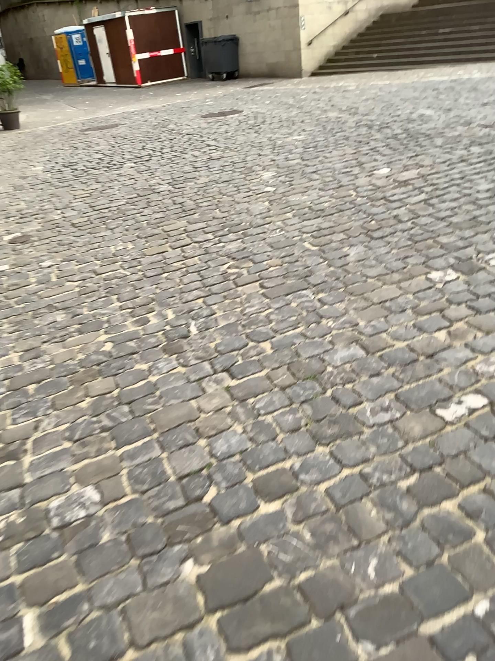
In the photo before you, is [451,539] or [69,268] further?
[69,268]

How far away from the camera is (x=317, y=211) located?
13.7 feet

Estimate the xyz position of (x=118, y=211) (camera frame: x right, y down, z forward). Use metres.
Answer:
(-1.17, -1.05, 4.94)

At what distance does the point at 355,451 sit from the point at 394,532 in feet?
1.14

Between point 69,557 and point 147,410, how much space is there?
0.70 m

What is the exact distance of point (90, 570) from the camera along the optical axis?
63.4 inches

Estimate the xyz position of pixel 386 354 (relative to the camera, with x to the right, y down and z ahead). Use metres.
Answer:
(0.60, 0.11, 2.38)

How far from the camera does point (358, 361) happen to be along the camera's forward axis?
235 centimetres

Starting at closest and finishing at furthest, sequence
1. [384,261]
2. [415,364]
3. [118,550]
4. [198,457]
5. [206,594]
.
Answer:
[206,594] → [118,550] → [198,457] → [415,364] → [384,261]

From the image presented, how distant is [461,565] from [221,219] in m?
3.29

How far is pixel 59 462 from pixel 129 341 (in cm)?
84

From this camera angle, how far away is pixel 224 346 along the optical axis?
2586 millimetres

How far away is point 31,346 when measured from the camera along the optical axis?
9.29 feet

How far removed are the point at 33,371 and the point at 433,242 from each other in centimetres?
238

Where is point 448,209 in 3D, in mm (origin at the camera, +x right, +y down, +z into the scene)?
(1382, -824, 3803)

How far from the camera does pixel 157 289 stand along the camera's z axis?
10.7ft

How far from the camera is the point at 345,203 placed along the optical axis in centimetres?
423

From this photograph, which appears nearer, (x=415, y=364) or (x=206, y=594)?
(x=206, y=594)

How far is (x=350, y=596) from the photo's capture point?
4.69 ft

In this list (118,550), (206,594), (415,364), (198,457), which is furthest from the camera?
(415,364)

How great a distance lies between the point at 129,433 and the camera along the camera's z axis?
6.98 feet

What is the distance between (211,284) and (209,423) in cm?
126

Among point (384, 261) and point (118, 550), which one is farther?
point (384, 261)
